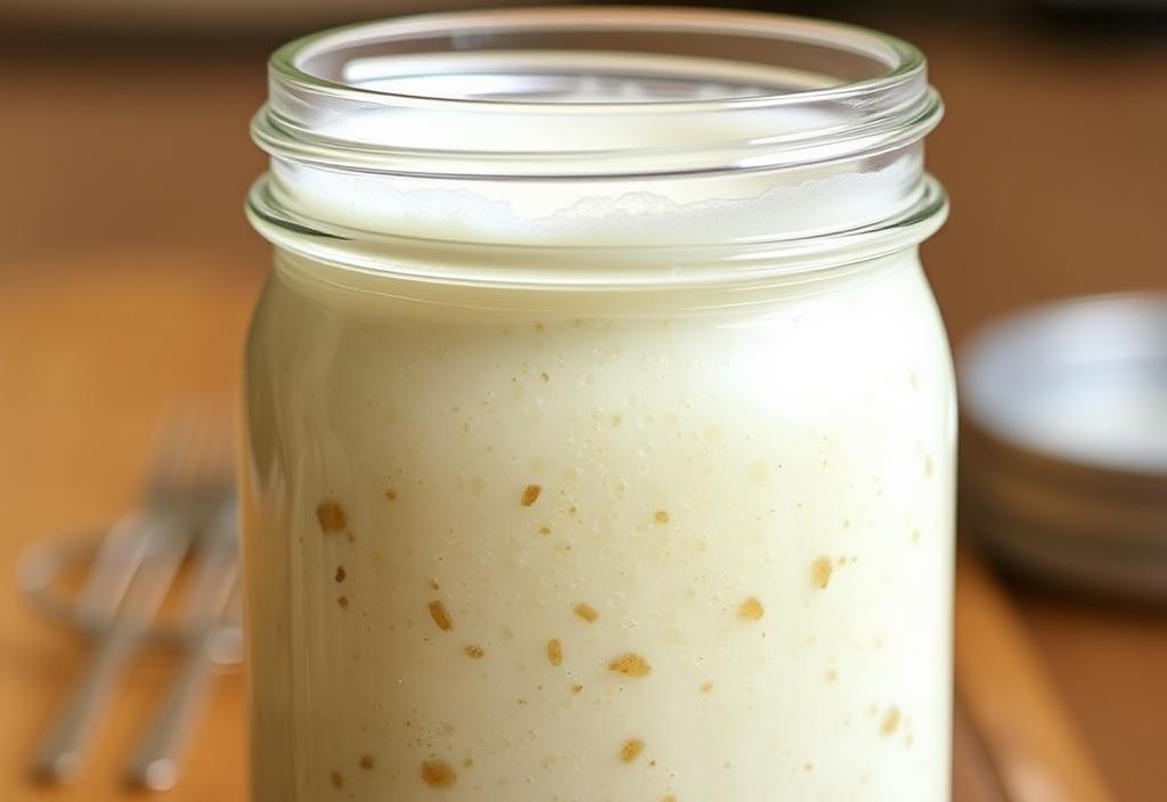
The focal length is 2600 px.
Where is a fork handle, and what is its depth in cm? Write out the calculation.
Pixel: (112, 653)
Opposite edges: (47, 779), (182, 520)
Apparent size = √((182 − 47)² + (779 − 520)²) = 292 px
True size ≈ 6.5 cm
Distance from the camera = focal length × true size / apparent size = 2600 × 6.5 / 292 = 57.9 cm
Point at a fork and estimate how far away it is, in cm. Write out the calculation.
Pixel: (138, 572)
Opposite edges: (47, 779), (211, 408)
Apparent size = √((211 − 47)² + (779 − 408)²) = 406 px
True size ≈ 9.7 cm
Distance from the camera = focal length × true size / apparent size = 2600 × 9.7 / 406 = 62.1 cm
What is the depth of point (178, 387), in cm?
70.6
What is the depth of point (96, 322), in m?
0.736
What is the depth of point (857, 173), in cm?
41.4
